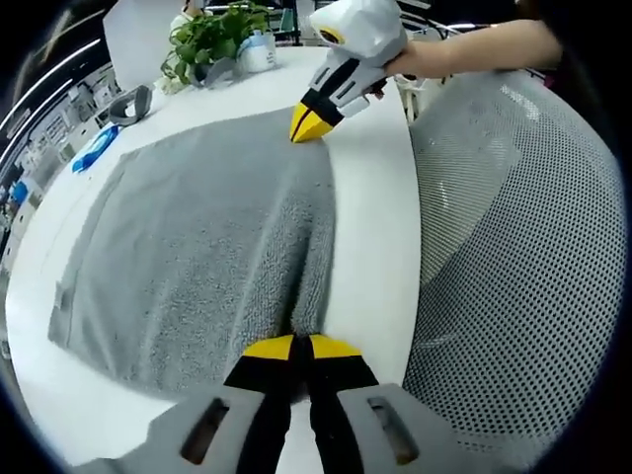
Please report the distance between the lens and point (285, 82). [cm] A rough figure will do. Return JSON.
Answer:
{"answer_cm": 40}
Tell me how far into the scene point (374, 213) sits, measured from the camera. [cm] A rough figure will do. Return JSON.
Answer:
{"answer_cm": 18}
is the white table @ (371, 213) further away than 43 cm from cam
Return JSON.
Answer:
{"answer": false}
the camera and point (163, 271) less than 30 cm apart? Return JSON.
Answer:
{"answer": true}
